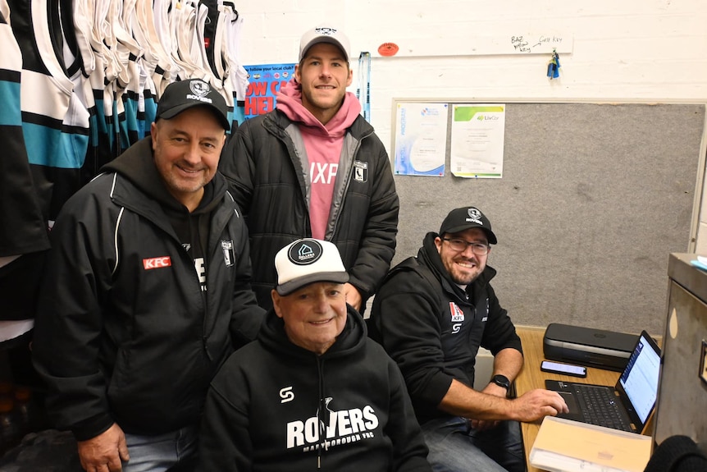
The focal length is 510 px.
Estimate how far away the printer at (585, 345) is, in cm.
196.1
